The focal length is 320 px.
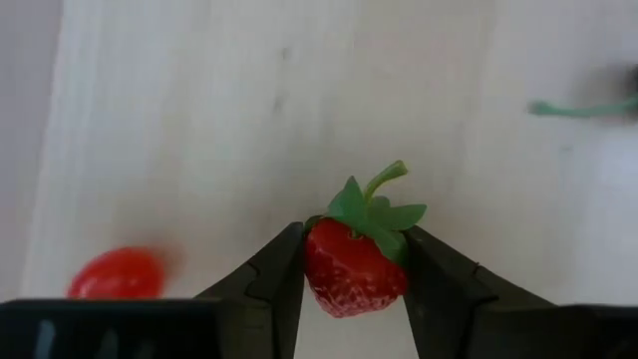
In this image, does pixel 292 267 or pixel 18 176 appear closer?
pixel 292 267

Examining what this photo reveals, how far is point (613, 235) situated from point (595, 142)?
0.034 metres

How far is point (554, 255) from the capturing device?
11.3cm

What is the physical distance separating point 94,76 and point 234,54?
4.6 centimetres

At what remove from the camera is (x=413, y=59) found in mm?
106

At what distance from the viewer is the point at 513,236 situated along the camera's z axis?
112 mm

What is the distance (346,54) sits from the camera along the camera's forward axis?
10.5 cm

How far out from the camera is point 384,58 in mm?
106

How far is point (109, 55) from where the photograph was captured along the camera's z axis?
0.102m

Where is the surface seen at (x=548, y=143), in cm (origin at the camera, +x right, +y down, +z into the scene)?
(7.8, -1.4, 11.0)

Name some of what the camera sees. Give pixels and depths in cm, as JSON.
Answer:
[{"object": "small red strawberry", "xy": [351, 268], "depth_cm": 7.8}, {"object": "red cherry", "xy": [118, 274], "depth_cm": 9.3}]

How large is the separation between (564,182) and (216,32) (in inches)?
5.04

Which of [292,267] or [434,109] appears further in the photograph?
[434,109]

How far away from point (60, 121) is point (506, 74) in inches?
5.82

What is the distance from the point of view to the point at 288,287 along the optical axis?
7.6cm

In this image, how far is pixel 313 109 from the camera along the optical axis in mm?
106

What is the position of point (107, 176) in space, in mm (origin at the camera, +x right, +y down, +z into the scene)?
(-70, -2, 105)
